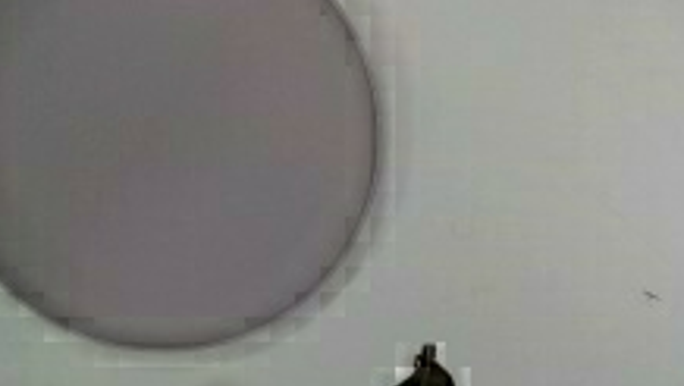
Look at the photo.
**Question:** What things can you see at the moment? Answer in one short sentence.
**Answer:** I can see a big round greyish-lilac disc like a plate, a small dark object at the bottom edge and a tiny dark mark, all against a pale surface.

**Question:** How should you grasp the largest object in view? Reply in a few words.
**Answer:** Gently by its rim, keeping it level.

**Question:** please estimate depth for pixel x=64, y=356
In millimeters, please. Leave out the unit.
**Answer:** 504

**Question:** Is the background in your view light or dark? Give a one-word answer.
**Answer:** Light

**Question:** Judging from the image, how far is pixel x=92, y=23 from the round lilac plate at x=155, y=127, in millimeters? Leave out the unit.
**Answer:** 58

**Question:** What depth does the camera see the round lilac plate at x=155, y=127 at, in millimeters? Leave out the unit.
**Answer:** 493

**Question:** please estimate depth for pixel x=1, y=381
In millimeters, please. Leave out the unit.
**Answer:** 504

